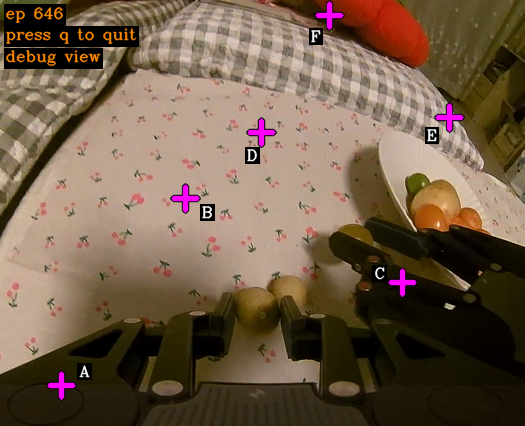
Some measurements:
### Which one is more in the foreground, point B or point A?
Point A.

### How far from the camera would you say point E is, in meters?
About 0.420m.

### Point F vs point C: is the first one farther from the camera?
Yes.

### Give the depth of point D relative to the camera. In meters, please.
About 0.321m.

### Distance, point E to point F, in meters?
About 0.303m.

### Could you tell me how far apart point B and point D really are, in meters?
About 0.126m.

